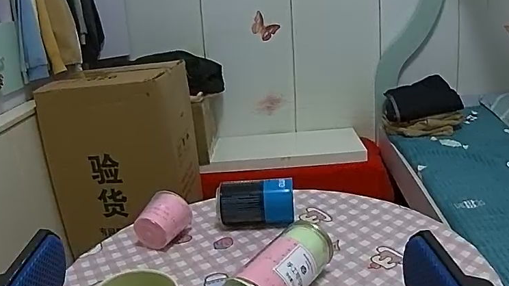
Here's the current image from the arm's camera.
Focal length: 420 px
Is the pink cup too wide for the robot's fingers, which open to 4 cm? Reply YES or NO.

YES

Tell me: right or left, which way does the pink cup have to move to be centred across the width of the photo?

right

